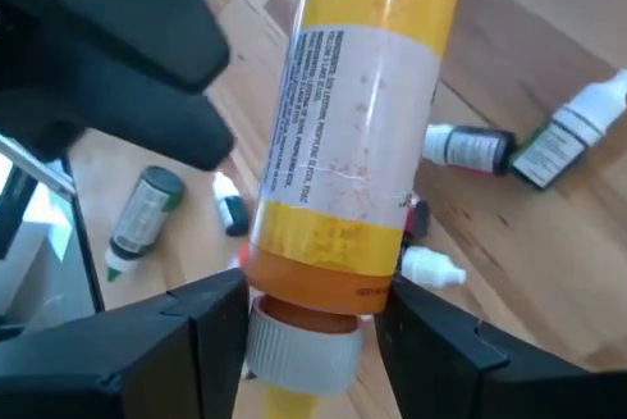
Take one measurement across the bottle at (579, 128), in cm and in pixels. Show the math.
Actual span ≈ 1.7 cm
Opposite edges: (559, 108), (594, 143)
Span in pixels = √((594 − 559)² + (143 − 108)²) = 49 px
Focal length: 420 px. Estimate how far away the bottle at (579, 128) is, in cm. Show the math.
Distance = focal length × actual span ÷ span in pixels = 420 × 1.7 ÷ 49 = 14.6 cm
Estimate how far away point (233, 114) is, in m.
0.31
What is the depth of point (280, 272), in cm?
8.4
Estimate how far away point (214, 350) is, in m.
0.07
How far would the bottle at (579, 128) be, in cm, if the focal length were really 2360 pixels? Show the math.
Distance = focal length × actual span ÷ span in pixels = 2360 × 1.7 ÷ 49 = 81.9 cm
